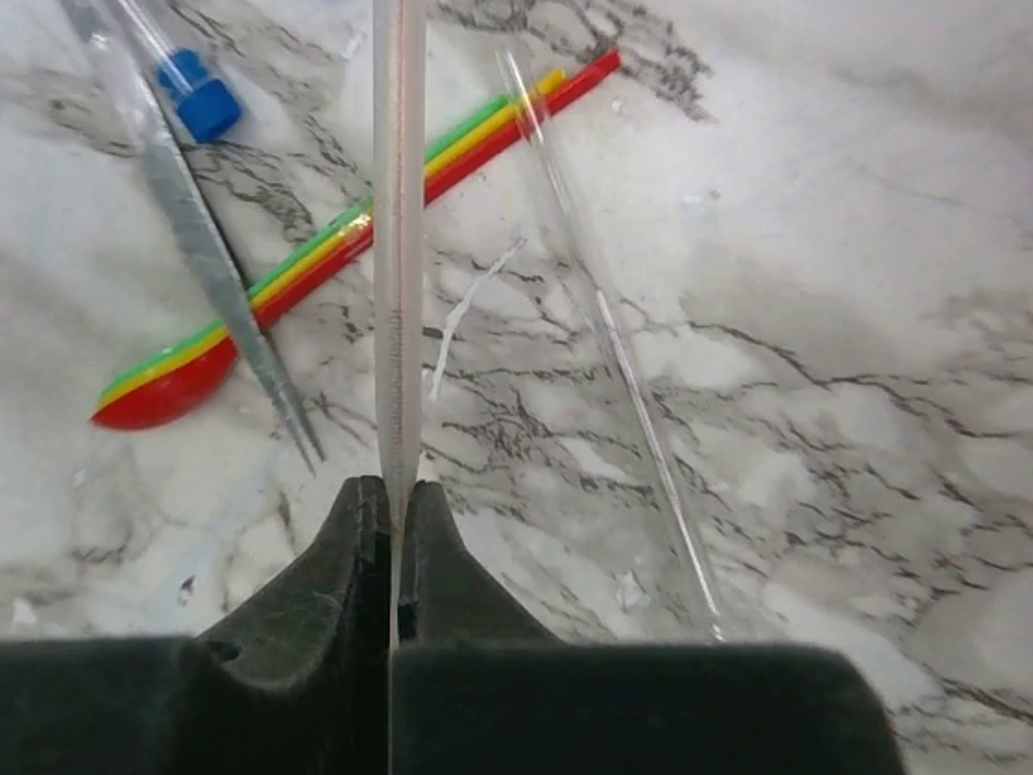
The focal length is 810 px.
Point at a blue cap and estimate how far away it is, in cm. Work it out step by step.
Pixel: (206, 104)
Opposite edges: (170, 58), (224, 130)
Size in pixels = sqrt((224 - 170)^2 + (130 - 58)^2) = 90 px
Physical size: about 1.8 cm
Distance from the camera = focal length * physical size / size in pixels = 810 * 1.8 / 90 = 16.2 cm
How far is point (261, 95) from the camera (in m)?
0.177
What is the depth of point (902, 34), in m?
0.171
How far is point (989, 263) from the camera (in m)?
0.183
